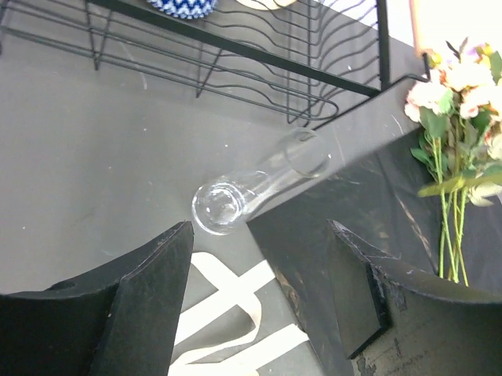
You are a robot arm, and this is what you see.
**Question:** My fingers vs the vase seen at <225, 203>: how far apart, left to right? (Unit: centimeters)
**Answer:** 4.0 cm left

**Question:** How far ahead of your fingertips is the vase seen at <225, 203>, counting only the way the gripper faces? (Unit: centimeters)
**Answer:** approx. 15.4 cm

